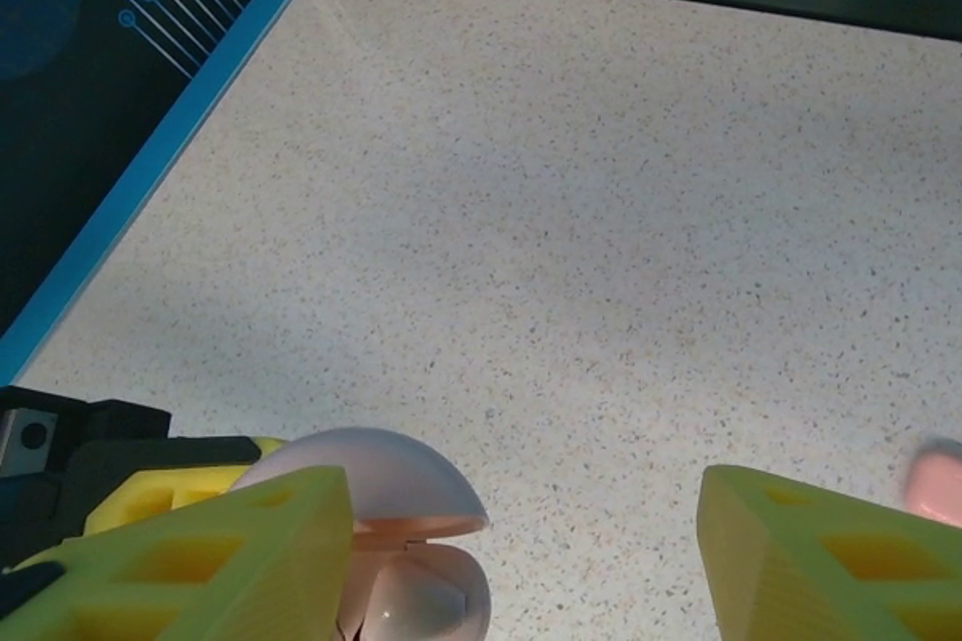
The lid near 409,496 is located 20 millimetres from the end effector's fingertips.
